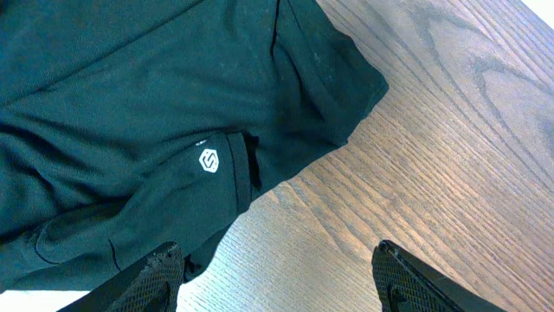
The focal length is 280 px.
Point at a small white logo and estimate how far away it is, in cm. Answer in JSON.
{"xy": [209, 159], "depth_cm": 23.1}
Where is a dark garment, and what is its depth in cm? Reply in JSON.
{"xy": [137, 78], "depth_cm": 25.4}
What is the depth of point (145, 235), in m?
0.232
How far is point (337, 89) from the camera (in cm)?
27.3
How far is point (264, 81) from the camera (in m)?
0.269
